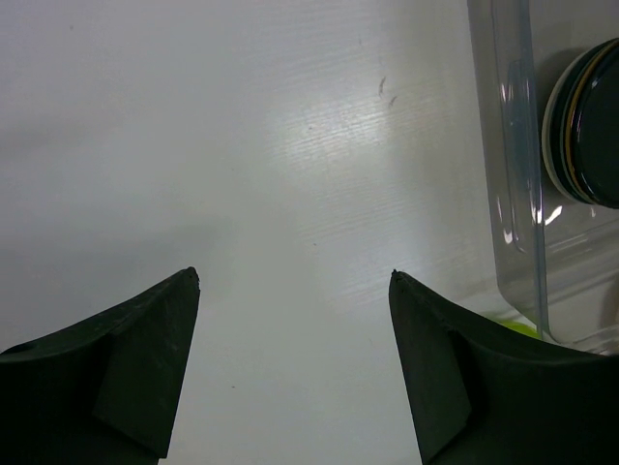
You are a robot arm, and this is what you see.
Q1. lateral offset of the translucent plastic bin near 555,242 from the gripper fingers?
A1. right by 0.270 m

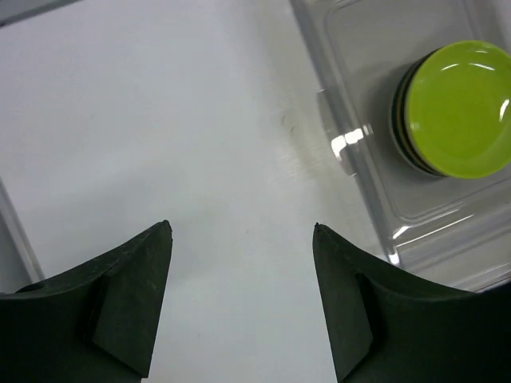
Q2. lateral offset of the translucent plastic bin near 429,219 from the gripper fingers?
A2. right by 0.236 m

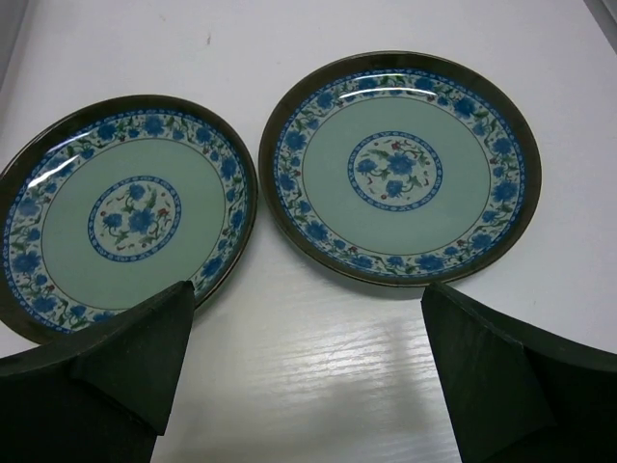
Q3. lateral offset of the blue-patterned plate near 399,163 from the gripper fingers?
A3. right by 0.052 m

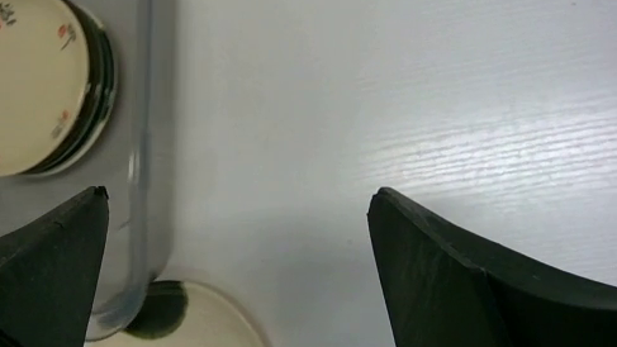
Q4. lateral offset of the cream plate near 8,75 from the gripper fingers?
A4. left by 0.180 m

